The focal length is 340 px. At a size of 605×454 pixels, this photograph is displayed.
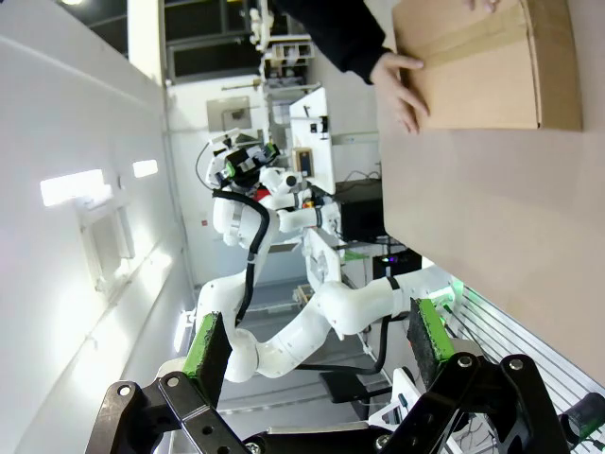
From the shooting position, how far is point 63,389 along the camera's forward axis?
5.203ft

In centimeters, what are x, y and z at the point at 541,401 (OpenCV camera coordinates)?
(6.5, 4.6, 7.0)

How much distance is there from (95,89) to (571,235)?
3.505m

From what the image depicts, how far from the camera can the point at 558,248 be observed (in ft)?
1.357

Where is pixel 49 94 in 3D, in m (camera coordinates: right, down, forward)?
(-1.779, -0.987, 1.817)

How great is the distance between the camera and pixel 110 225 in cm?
279.2

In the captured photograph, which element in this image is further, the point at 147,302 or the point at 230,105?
the point at 230,105

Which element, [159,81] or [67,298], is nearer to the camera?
[67,298]

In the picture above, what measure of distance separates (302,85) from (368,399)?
4.206 metres

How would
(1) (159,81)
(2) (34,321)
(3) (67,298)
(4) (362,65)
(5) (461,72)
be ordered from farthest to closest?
(1) (159,81) → (3) (67,298) → (2) (34,321) → (4) (362,65) → (5) (461,72)

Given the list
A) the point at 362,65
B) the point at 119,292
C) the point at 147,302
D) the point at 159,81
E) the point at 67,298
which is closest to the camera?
the point at 362,65

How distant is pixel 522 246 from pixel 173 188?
563.4 centimetres

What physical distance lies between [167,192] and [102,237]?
2.536 meters

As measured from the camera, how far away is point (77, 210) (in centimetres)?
222.0

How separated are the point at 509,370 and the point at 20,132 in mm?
2343

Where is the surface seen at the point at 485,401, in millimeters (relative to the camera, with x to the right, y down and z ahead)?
(57, 52, 88)

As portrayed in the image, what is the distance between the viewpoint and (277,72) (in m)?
4.830

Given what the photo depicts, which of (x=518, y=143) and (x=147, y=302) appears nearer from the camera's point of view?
(x=518, y=143)

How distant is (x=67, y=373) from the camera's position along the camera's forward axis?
1.676 m

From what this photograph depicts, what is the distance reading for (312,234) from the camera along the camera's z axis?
8.215ft

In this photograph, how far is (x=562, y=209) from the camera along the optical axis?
0.394m

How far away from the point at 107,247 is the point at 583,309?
3107mm

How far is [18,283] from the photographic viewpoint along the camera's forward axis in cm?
140.0
